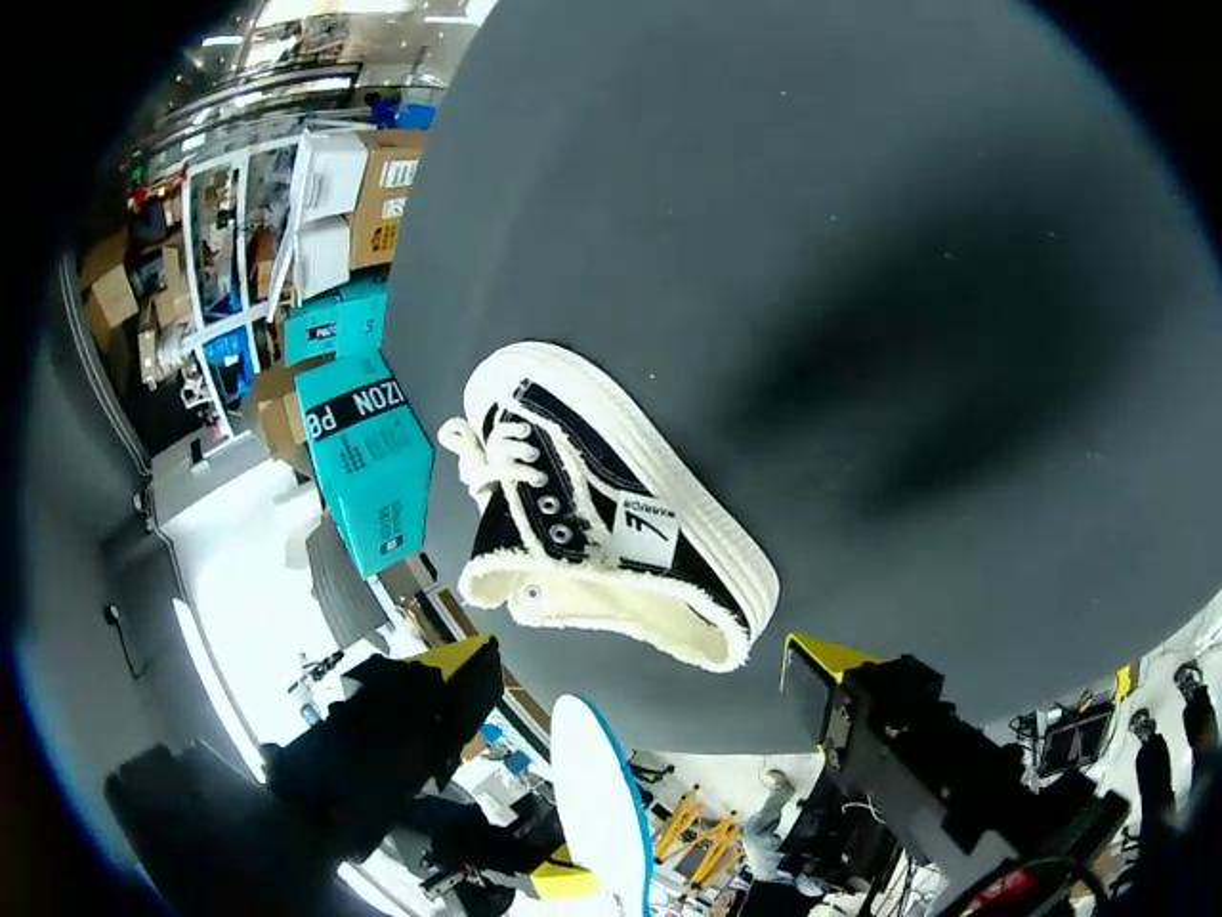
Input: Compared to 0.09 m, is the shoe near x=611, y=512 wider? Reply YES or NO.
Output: YES
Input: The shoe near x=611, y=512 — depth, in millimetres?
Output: Its depth is about 210 mm.
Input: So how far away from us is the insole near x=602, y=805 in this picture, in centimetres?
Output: It's roughly 16.5 cm from the lens.
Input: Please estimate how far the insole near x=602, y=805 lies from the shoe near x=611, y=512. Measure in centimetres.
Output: It comes to 16.3 cm.
